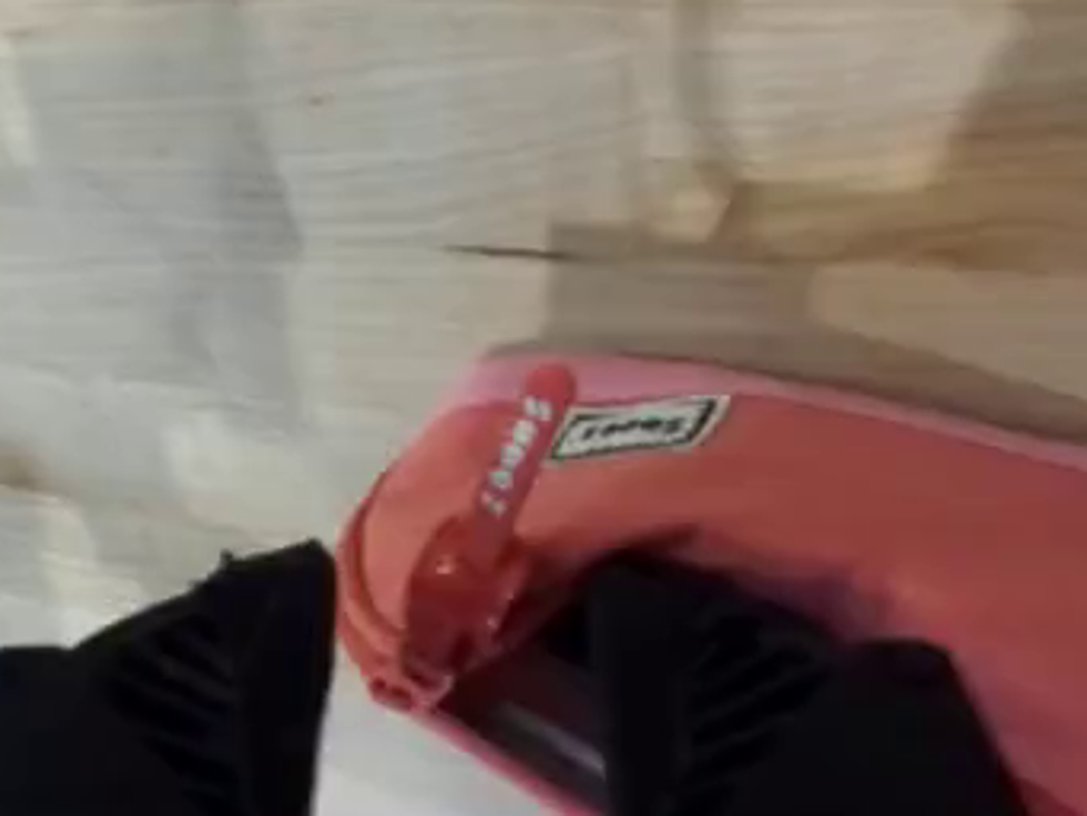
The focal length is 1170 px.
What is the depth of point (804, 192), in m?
0.23
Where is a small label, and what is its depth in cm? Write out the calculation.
Pixel: (667, 425)
Edge pixels: (560, 434), (722, 420)
Apparent size = √((722 - 560)² + (434 - 420)²) = 163 px
Real size ≈ 3.4 cm
Depth = focal length · real size / apparent size = 1170 · 3.4 / 163 = 24.4 cm
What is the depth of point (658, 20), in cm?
23.0
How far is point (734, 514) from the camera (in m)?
0.23
